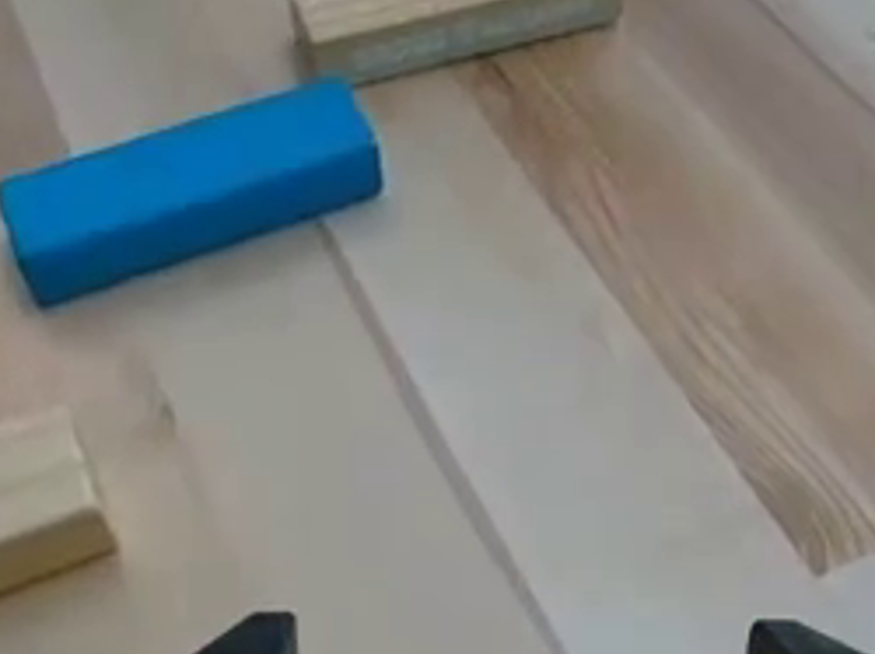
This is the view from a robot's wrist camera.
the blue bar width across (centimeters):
3
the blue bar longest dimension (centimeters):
7
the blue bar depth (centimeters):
23
